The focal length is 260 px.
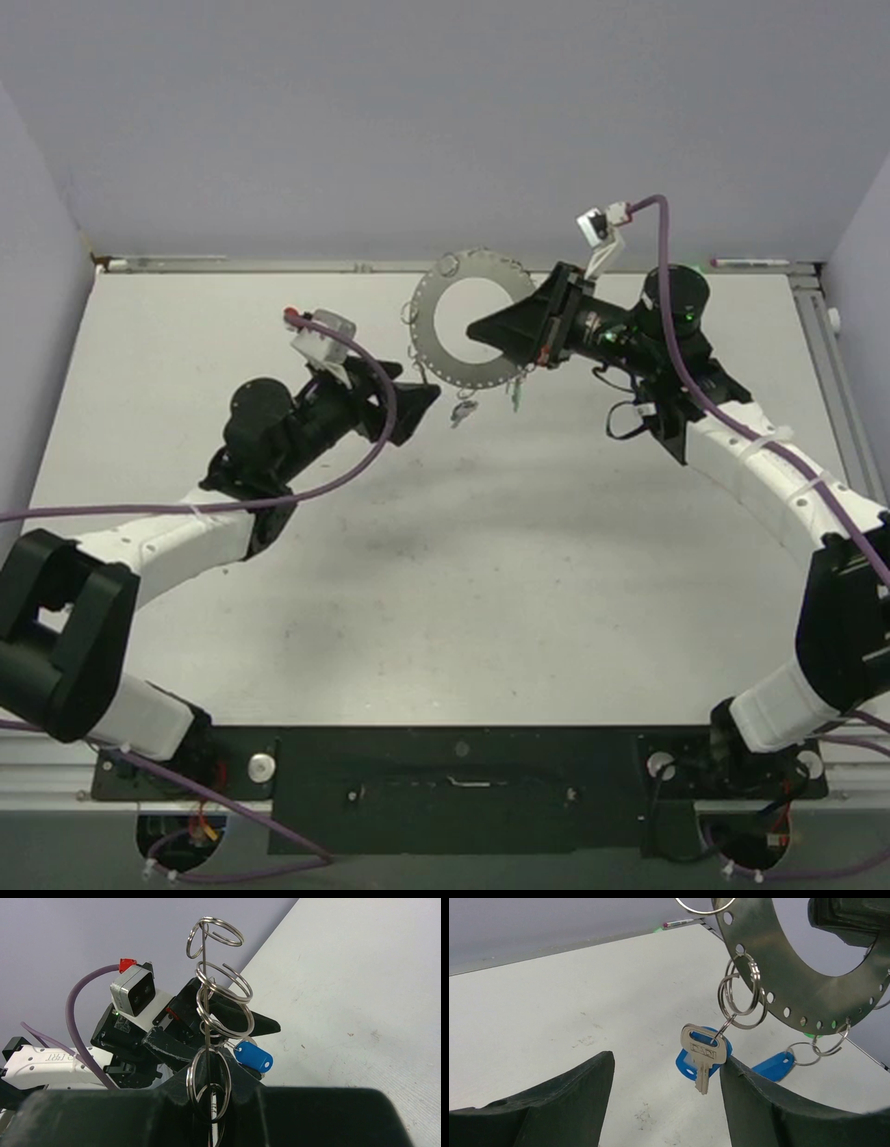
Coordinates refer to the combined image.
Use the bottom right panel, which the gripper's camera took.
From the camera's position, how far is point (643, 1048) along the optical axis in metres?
0.41

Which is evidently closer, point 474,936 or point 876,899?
point 876,899

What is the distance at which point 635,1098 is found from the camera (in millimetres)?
352

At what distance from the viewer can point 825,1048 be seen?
55.7 cm

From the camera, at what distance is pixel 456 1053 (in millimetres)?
323

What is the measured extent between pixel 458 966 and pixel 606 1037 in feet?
0.88

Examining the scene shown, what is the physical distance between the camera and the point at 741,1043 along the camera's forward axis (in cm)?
48.5

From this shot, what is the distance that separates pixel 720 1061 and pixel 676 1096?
0.876 ft

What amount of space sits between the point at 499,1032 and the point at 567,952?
22.3cm

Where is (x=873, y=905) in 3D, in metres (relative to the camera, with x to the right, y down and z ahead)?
(0.088, -0.050, 0.108)

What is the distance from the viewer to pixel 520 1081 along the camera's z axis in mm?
322

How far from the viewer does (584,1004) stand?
43.7 centimetres

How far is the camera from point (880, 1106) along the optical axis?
48.5 centimetres

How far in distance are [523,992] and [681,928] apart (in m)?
0.47

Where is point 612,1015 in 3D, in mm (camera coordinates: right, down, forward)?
(-98, -13, 440)

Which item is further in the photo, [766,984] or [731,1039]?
[731,1039]

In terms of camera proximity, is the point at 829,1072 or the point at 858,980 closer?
the point at 858,980
